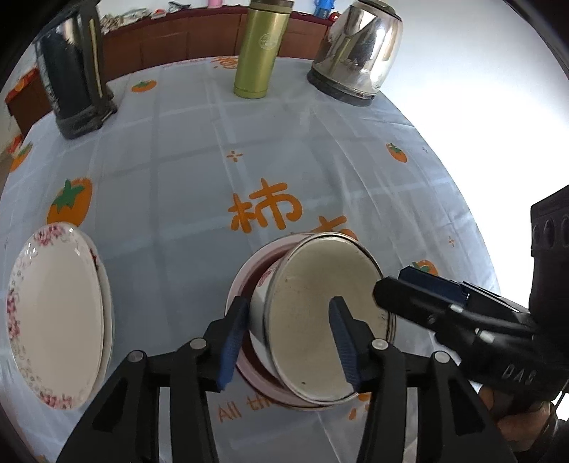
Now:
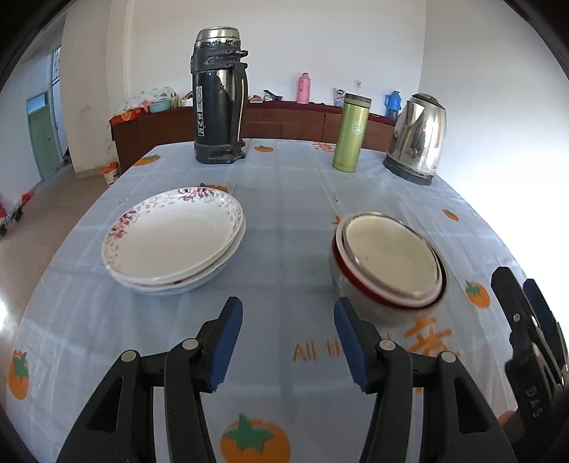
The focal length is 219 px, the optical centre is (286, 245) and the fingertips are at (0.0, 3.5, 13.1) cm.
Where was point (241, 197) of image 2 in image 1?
[106, 197]
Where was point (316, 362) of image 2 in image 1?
[243, 418]
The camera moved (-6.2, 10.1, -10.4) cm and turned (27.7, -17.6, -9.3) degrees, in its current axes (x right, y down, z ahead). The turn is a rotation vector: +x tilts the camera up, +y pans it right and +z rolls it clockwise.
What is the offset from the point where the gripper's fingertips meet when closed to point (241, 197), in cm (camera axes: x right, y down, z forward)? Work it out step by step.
In image 1: (106, 197)
Lens distortion: too large to triangulate
Estimated depth ≈ 35.9 cm
Right of the camera ≈ -7.7 cm
Down from the camera ≈ -8.0 cm
Offset = (right, down, depth) - fingertips = (-7.7, -8.0, 35.9) - (0.0, 3.5, 13.1) = (-7.7, -11.5, 22.8) cm
Between the fingers? no
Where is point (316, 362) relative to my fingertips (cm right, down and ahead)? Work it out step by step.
In image 1: (243, 418)
Lens distortion: too large to triangulate
Estimated depth ≈ 17.3 cm
Right of the camera ≈ 2.6 cm
Down from the camera ≈ 10.3 cm
Offset = (right, down, depth) - fingertips = (2.6, 10.3, 17.3) - (0.0, 3.5, 13.1) = (2.6, 6.8, 4.2) cm
Between the fingers? no
